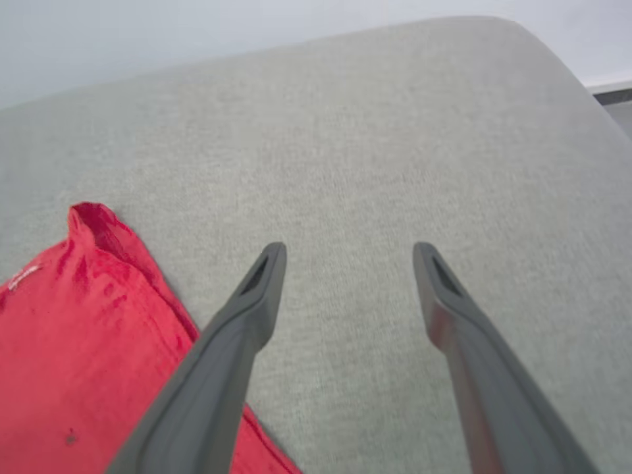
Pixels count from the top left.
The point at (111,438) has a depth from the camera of 18.9 centimeters.
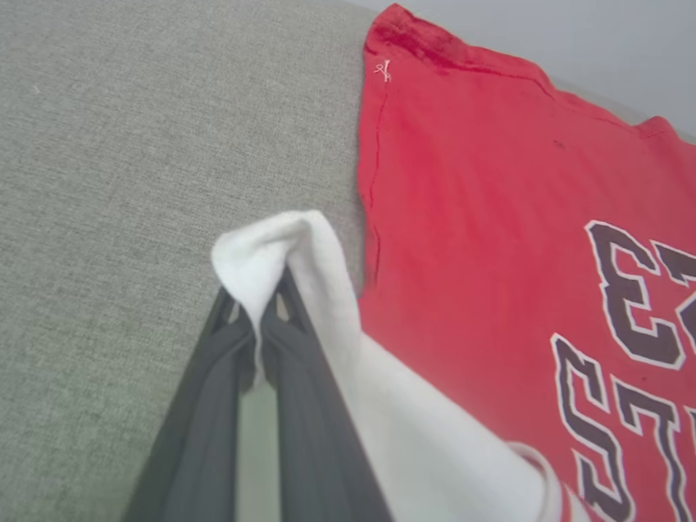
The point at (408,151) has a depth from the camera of 22.9 centimeters.
